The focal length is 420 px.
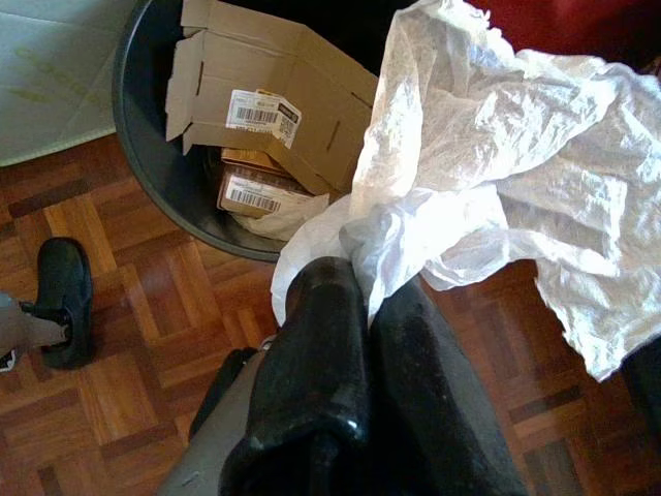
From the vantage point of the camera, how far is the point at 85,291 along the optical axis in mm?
635

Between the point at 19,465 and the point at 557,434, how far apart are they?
2.873 ft

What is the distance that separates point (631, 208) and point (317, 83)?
0.38 meters

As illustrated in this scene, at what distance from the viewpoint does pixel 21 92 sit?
49.2 cm

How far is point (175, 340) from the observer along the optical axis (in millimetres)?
662

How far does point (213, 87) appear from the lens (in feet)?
1.47

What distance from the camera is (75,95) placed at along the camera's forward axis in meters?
0.54

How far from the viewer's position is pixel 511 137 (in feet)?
0.33

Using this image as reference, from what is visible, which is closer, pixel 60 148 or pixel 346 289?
pixel 346 289

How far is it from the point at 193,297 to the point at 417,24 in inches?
24.53

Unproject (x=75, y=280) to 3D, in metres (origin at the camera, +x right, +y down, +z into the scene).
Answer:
(-0.379, 0.056, 0.627)

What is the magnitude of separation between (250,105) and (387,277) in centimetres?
45.1

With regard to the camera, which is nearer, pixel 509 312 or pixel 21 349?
pixel 21 349

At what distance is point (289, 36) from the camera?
42.9 cm

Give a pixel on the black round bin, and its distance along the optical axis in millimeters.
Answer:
[155,155], 372 millimeters

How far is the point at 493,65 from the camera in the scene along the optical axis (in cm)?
10.1

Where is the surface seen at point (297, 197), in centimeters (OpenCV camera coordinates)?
(-3.4, -5.3, 48.7)
